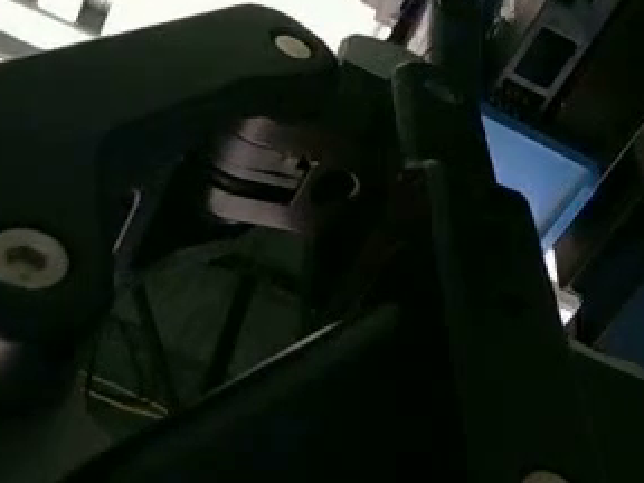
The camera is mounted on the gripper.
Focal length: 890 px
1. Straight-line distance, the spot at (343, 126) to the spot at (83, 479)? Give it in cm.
5.8 centimetres
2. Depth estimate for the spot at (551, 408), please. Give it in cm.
7.2 centimetres
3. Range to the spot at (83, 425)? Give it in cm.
7.2 centimetres
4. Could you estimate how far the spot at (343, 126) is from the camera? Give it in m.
0.112 metres
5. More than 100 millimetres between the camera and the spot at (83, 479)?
no
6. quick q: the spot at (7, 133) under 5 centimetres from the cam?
no
